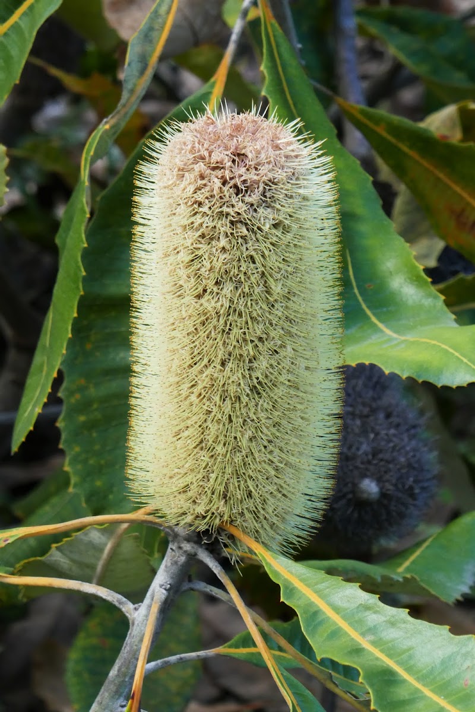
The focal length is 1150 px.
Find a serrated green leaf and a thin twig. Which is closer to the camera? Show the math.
Serrated green leaf: at (104, 345), depth ≈ 47.0 cm
Thin twig: at (247, 622), depth ≈ 36.9 cm
Compare the depths: 36.9 < 47.0
Answer: thin twig
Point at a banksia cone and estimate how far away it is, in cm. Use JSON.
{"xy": [234, 330], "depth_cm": 36.8}
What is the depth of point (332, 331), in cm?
39.1
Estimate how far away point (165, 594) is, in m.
0.378
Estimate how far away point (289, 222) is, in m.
0.364
